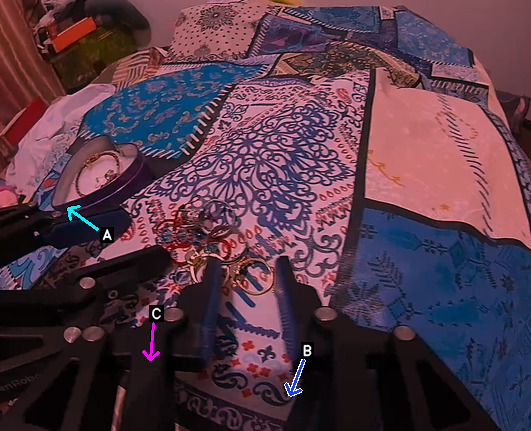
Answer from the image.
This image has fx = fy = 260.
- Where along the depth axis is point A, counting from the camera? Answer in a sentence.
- The image puts point A at a depth of 18.0 centimeters.
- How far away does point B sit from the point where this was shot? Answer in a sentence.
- The estimated depth of point B from the camera is 8.0 centimeters.
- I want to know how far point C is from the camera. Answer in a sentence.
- The range from the camera to point C is 5.8 centimeters.
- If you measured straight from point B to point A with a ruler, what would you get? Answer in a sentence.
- As the crow flies, point B to point A is 21.8 centimeters.
